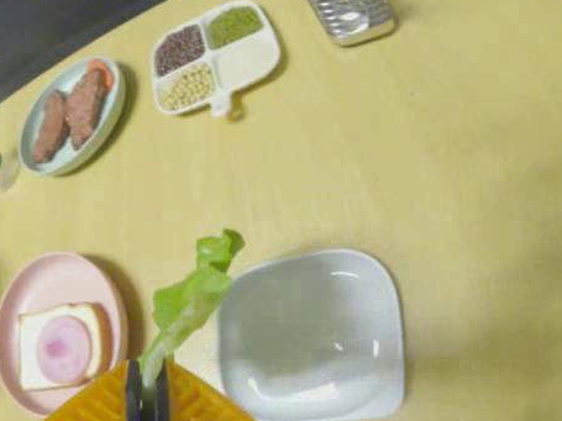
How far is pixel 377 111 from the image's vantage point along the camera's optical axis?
1.175 feet

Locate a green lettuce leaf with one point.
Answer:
(193, 295)

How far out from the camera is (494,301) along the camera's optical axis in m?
0.263

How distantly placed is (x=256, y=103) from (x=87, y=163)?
24.4cm

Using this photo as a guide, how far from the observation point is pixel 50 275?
0.403 meters

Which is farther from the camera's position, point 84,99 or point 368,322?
point 84,99

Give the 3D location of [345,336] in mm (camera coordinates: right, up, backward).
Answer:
(52, -105, -287)

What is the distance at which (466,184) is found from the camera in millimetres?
304

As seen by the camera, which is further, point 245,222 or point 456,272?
point 245,222

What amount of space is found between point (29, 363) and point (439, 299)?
16.29 inches

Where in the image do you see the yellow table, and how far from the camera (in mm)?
[502,156], 300 mm

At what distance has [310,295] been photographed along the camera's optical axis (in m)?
0.308

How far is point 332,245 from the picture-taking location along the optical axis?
32.7cm

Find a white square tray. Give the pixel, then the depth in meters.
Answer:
(315, 333), 0.295 meters

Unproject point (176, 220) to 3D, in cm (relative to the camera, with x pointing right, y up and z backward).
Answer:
(-10.3, -1.1, -39.3)

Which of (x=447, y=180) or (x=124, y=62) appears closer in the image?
(x=447, y=180)

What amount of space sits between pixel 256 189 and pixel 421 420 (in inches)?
10.51

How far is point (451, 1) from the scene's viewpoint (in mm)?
366

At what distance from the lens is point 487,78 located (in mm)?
327

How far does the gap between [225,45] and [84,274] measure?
34.1cm

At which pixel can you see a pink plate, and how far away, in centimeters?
(26, 295), 40.4 centimeters
